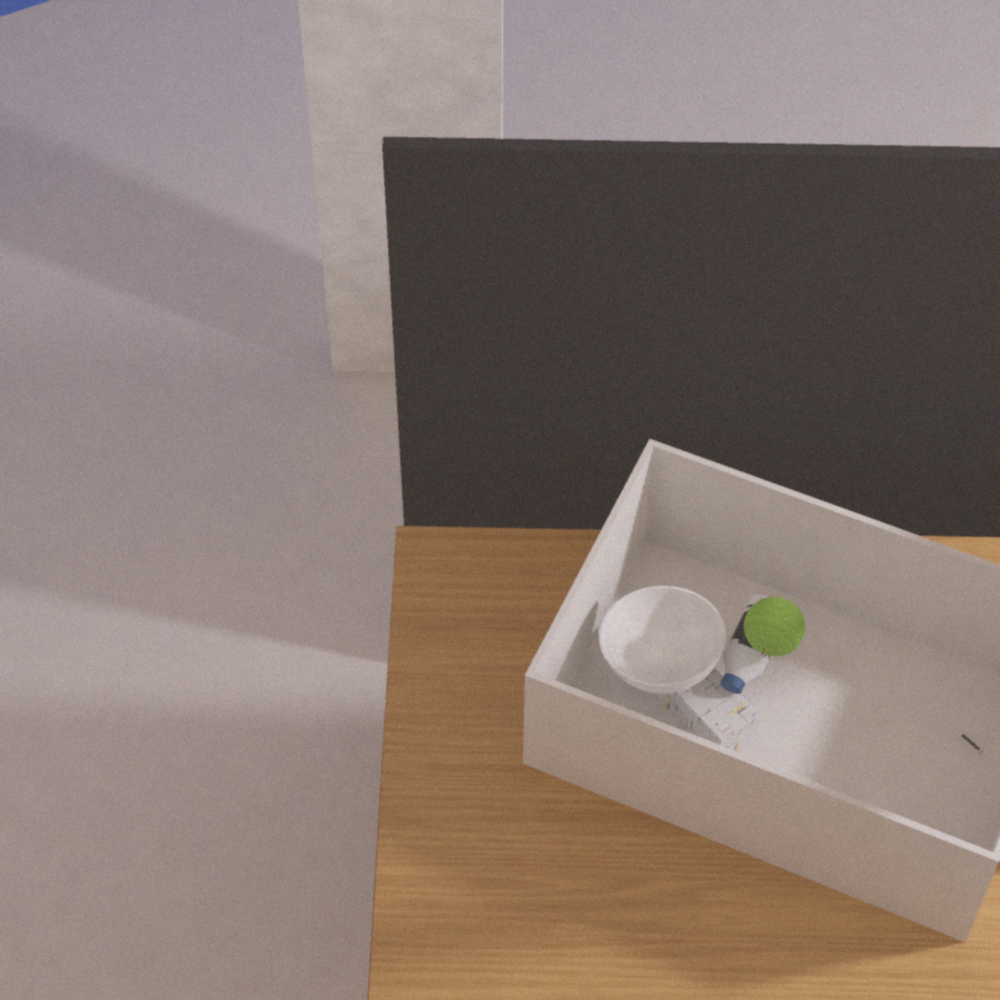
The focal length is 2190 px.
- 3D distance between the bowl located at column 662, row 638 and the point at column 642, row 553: 0.20 meters
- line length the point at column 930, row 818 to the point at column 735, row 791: 0.30 meters
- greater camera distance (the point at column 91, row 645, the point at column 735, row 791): The point at column 91, row 645
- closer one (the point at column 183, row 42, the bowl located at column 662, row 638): The bowl located at column 662, row 638
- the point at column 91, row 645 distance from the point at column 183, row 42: 1.53 meters
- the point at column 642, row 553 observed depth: 3.05 meters
